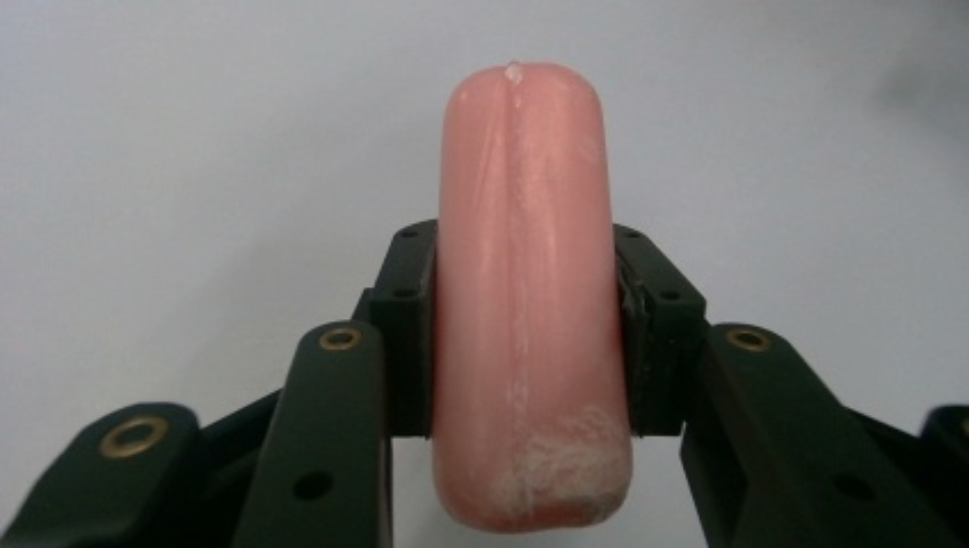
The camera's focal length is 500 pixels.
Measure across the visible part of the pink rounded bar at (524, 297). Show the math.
Real span ~ 3.1 cm
Edges: (437, 297), (615, 297)
Apparent span = 615 - 437 = 178 px
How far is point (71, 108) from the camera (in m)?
0.190
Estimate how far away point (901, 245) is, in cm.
19.1
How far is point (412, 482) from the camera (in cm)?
15.1
